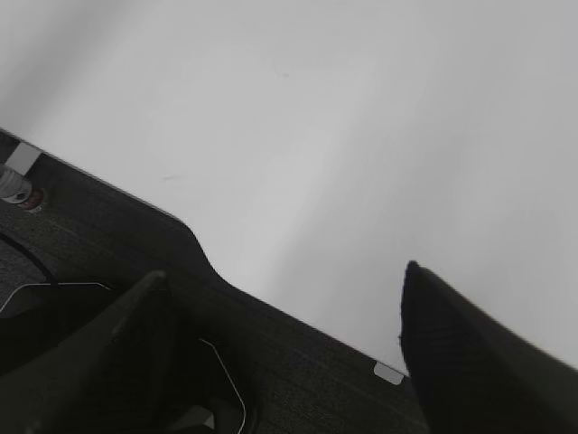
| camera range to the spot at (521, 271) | 306 millimeters |
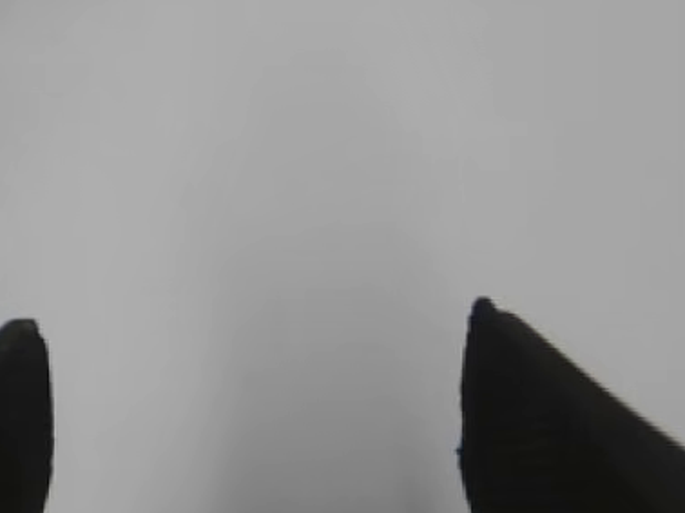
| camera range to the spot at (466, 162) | 410 millimeters |
